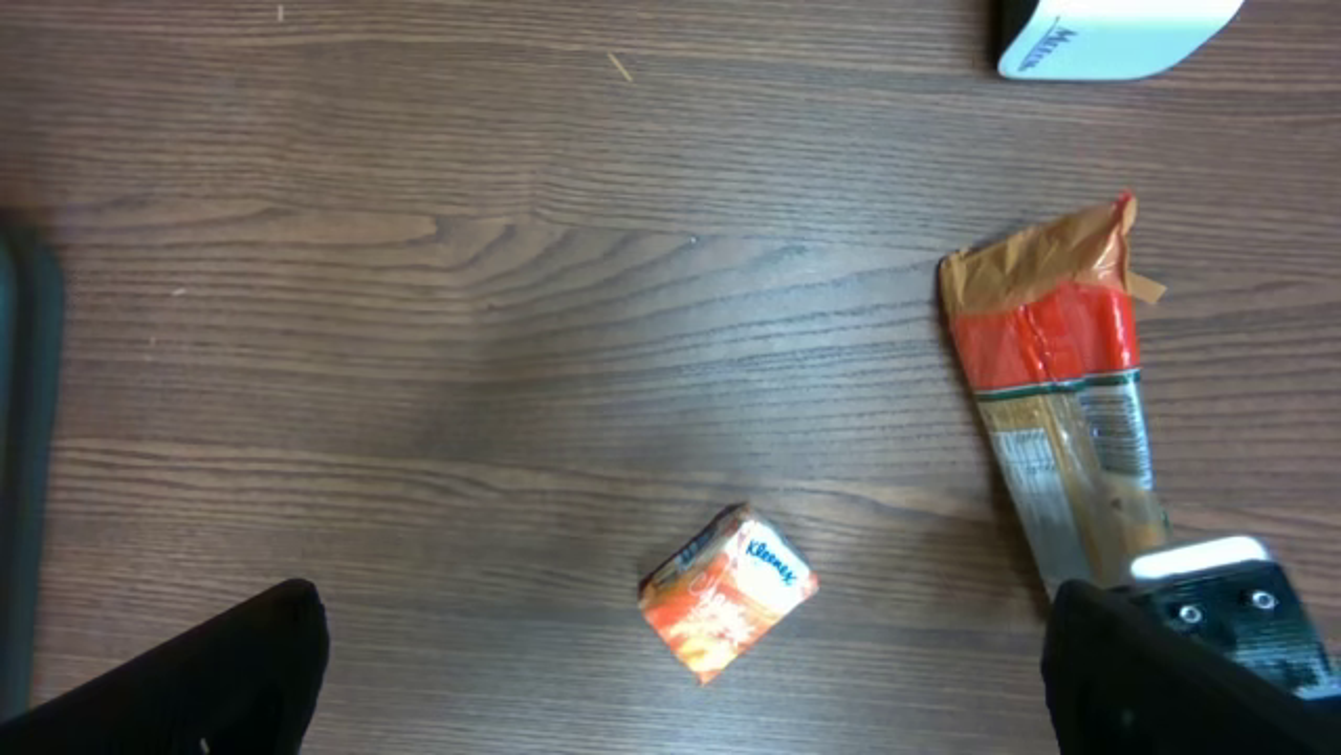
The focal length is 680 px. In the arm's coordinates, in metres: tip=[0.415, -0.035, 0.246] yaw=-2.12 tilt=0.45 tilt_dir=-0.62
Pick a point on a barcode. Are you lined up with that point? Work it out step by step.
Barcode: pixel (1111, 401)
Going straight down, the gripper lands at: (656, 444)
Offset right in the picture ≈ 0.193 m
Offset up in the picture ≈ 0.026 m
Picture right, in the arm's axes = (cos(yaw), sin(yaw)) = (cos(-2.12), sin(-2.12)) = (-0.522, -0.853)
Picture up, in the arm's axes = (-sin(yaw), cos(yaw)) = (0.853, -0.522)
Move = offset right · picture right + offset up · picture up = 0.193 · (-0.522, -0.853) + 0.026 · (0.853, -0.522) = (-0.079, -0.178) m
Target = tip + move = (0.415, -0.035) + (-0.079, -0.178) = (0.336, -0.213) m
Length of the move = √((-0.079)² + (-0.178)²) = 0.195 m
Lined up (within 0.02 m)? 0.195 ≥ 0.02, so no
